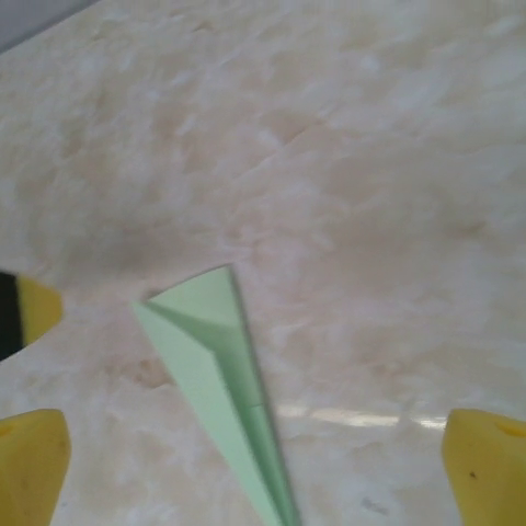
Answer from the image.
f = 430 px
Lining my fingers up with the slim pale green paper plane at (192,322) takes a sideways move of 1.7 inches left.
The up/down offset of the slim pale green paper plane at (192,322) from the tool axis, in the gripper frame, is 3.7 inches down.
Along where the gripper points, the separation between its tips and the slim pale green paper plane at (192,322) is 7.4 inches.
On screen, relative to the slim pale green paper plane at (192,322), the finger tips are lower.
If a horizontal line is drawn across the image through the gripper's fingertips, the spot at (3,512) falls below it.
